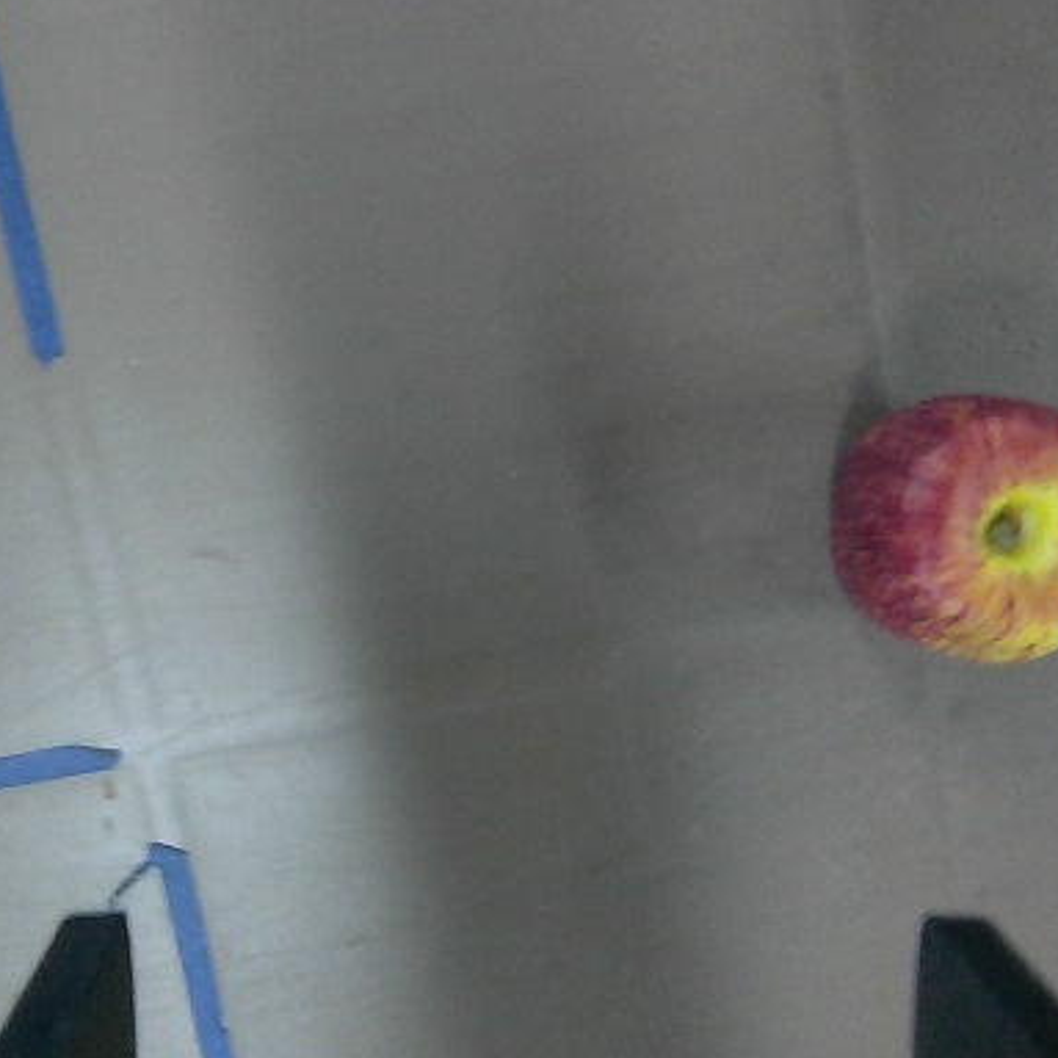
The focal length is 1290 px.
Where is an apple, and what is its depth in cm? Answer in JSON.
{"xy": [976, 504], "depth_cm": 31.0}
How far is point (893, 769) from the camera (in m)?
0.384
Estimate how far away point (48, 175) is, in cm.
35.9
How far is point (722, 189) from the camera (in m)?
0.355
